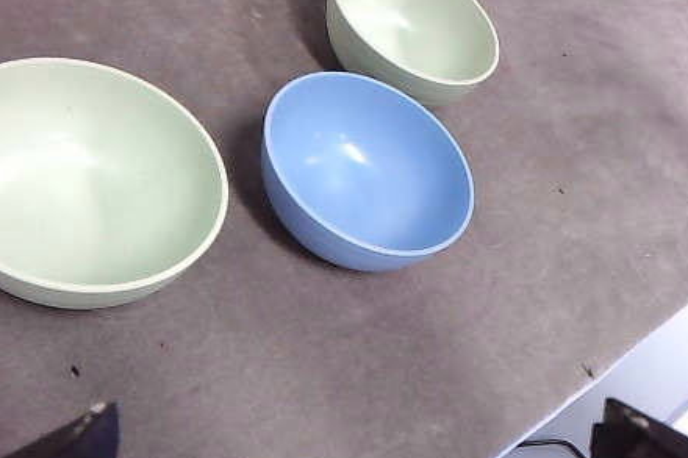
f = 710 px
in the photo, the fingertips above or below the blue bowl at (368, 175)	below
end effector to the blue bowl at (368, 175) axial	0.367 m
